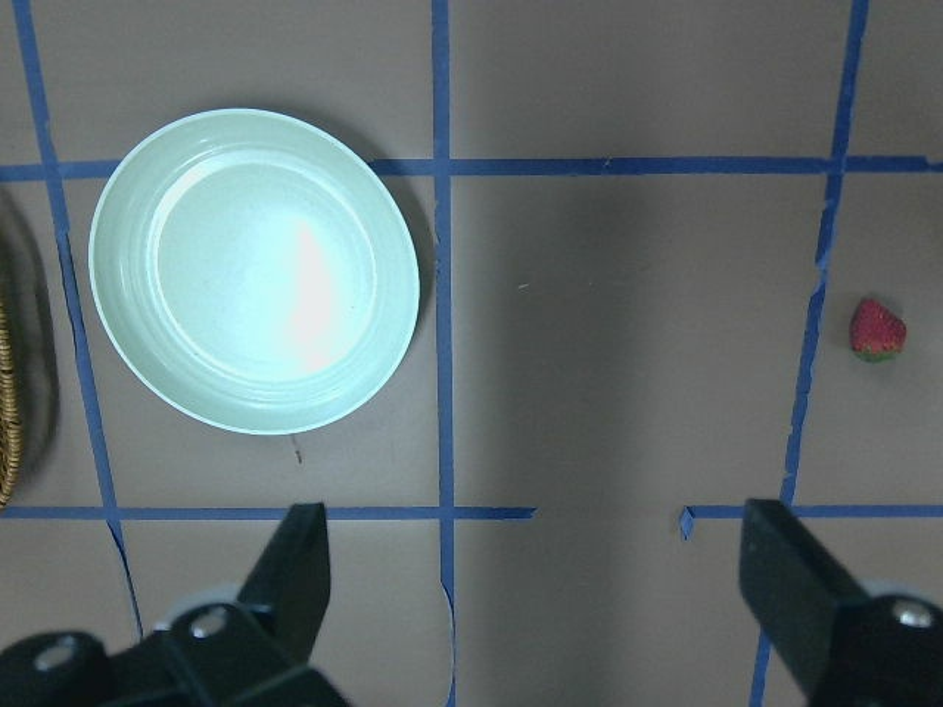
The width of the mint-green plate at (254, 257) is 19.4cm.
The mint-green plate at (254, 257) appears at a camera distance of 42.8cm.
